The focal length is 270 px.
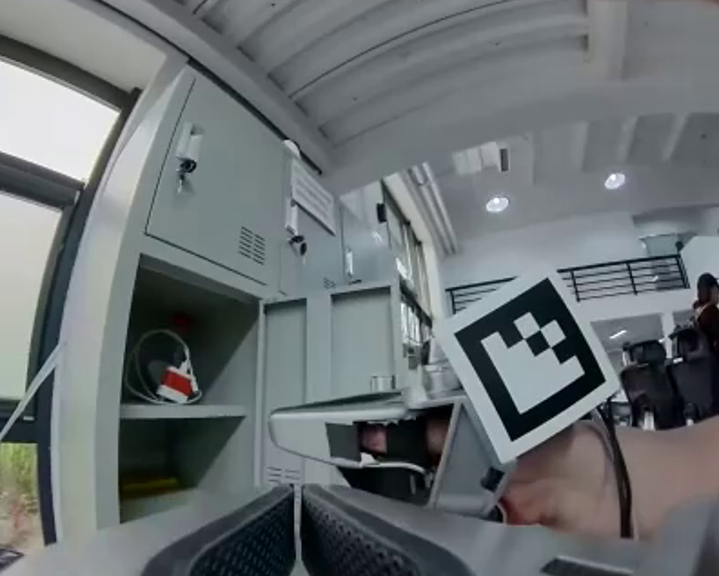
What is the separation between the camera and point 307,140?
1.732m

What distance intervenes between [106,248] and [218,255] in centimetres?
18.8

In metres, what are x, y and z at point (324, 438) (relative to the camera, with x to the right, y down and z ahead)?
(-0.016, 0.078, 0.128)

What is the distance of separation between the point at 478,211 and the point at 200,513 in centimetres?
728.1

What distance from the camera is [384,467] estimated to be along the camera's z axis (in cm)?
12.6

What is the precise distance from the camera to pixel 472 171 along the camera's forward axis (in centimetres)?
540.9

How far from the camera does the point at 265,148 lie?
0.641 meters

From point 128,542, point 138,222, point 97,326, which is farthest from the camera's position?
point 138,222

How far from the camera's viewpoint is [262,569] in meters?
0.055

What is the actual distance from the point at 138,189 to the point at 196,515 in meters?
0.434

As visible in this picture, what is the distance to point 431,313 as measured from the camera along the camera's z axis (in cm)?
646.0

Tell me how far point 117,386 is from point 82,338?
16.6 cm

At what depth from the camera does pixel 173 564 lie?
32mm

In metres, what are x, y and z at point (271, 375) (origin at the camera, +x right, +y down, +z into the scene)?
(-0.156, 0.155, 0.457)

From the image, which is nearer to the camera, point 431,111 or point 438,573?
point 438,573

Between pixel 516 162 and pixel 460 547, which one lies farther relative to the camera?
pixel 516 162

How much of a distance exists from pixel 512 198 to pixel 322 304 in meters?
6.738

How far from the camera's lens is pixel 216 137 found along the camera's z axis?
1.618 ft

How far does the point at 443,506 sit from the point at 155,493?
629 mm

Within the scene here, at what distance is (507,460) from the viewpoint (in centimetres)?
9.6

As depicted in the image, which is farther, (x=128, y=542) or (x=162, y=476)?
(x=162, y=476)

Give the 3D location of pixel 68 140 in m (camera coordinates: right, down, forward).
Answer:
(-1.084, -0.689, 0.692)

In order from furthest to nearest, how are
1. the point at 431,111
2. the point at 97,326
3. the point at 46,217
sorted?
1. the point at 431,111
2. the point at 46,217
3. the point at 97,326
